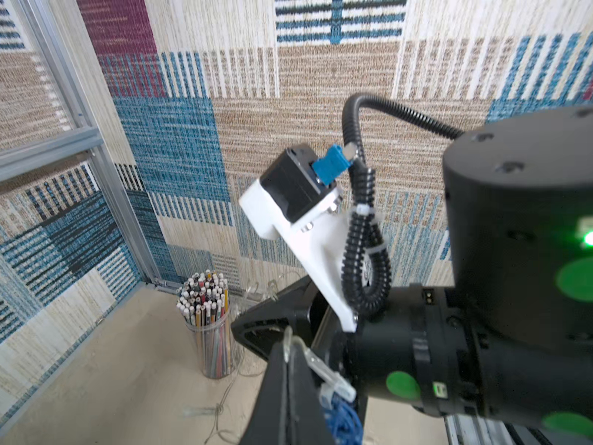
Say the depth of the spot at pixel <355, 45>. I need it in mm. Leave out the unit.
314

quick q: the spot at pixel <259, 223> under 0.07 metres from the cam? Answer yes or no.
no

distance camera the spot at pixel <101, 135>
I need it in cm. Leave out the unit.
51.5

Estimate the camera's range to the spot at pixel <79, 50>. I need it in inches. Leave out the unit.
16.6

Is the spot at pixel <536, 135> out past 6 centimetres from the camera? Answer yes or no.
yes

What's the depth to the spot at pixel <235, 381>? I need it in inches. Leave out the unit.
18.6

